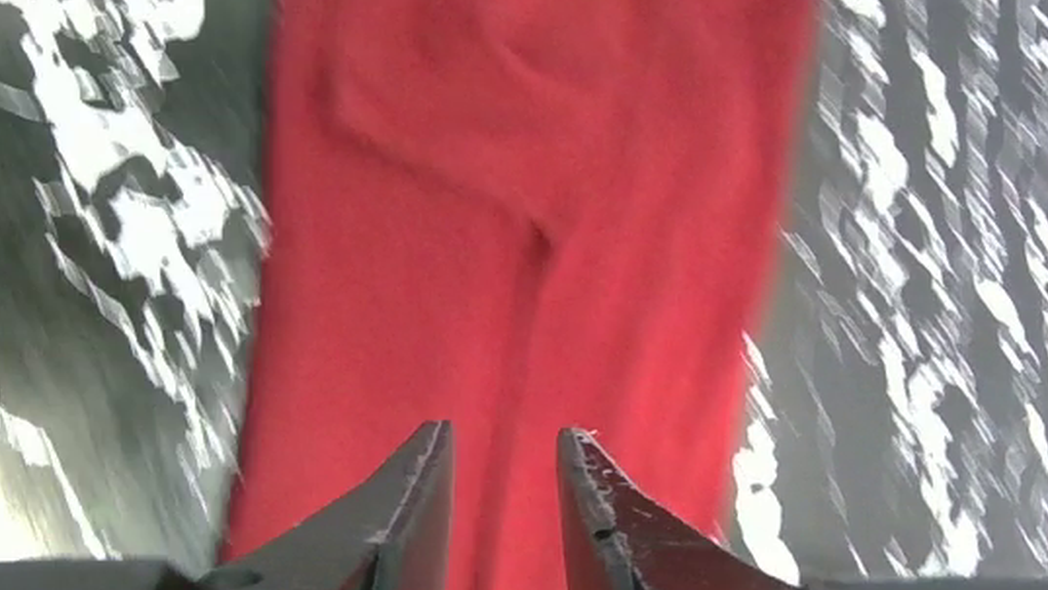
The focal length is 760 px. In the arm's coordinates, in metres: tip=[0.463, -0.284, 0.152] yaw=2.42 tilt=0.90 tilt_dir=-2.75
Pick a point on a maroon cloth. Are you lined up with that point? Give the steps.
Maroon cloth: pixel (539, 69)
Spot straight below the gripper: (326, 373)
Error right in the image ≈ 0.078 m
Error up in the image ≈ 0.111 m
Image right, in the arm's axes = (cos(yaw), sin(yaw)) = (cos(2.42), sin(2.42)) = (-0.751, 0.661)
Image up, in the arm's axes = (-sin(yaw), cos(yaw)) = (-0.661, -0.751)
Move = error right * image right + error up * image up = 0.078 * (-0.751, 0.661) + 0.111 * (-0.661, -0.751) = (-0.132, -0.032) m
New position = tip + move = (0.463, -0.284) + (-0.132, -0.032) = (0.331, -0.316) m
Length of the move = sqrt((-0.132)^2 + (-0.032)^2) = 0.136 m
Lined up (within 0.02 m)? 0.136 >= 0.02, so no
